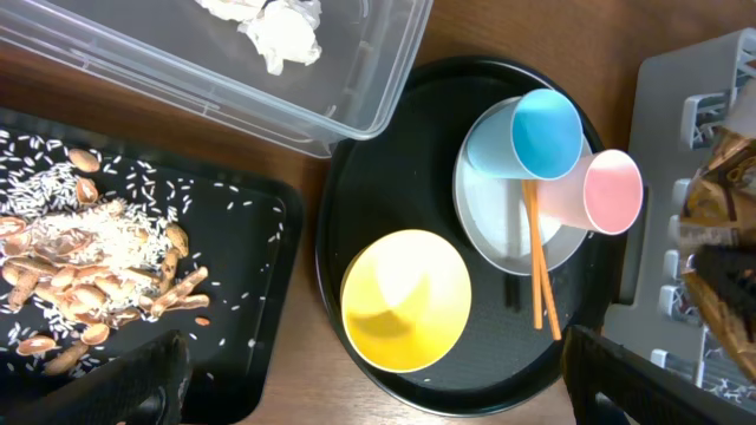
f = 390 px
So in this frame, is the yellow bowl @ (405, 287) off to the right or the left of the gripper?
Right
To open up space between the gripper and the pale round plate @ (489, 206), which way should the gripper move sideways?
Left
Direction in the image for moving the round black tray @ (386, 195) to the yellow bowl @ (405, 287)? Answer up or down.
Down
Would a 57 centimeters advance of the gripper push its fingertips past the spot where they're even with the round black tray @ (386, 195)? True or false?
True
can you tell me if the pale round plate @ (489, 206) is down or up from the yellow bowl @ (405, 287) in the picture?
Up
